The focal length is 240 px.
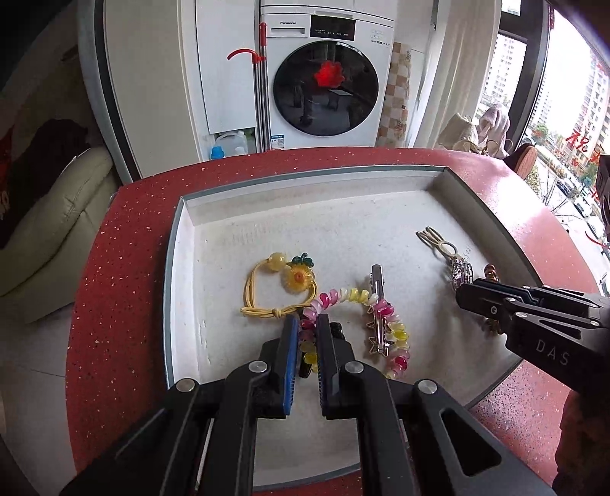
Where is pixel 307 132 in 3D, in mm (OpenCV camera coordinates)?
(-1, -620, 1019)

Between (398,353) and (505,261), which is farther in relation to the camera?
(505,261)

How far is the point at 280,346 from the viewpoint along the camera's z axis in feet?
0.304

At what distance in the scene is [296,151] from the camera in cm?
29.5

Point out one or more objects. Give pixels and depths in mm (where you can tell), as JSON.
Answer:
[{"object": "red-handled mop", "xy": [261, 84], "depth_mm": 643}, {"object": "yellow hair tie", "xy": [263, 301]}, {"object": "pink-and-yellow coil band", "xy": [397, 336]}, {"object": "tray", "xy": [183, 244], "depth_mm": 166}, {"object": "silver star clip", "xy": [378, 328], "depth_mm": 140}, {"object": "cream sofa", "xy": [57, 229]}]

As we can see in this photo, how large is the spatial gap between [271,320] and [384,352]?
0.247ft

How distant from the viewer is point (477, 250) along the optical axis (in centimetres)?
19.4

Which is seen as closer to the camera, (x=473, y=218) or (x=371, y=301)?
(x=371, y=301)

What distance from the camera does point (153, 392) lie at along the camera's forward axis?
0.116m

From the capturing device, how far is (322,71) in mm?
778

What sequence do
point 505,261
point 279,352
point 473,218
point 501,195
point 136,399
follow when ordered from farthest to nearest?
point 501,195 > point 473,218 > point 505,261 > point 136,399 > point 279,352

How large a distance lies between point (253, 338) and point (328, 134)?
1137 mm

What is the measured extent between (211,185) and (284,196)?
10.5 centimetres

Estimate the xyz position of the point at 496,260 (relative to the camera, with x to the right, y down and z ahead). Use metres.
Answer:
(0.194, 0.000, 0.184)

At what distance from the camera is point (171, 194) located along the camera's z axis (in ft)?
0.784

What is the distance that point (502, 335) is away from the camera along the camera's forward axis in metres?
0.140

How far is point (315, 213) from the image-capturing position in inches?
8.36

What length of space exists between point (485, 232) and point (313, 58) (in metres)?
0.987
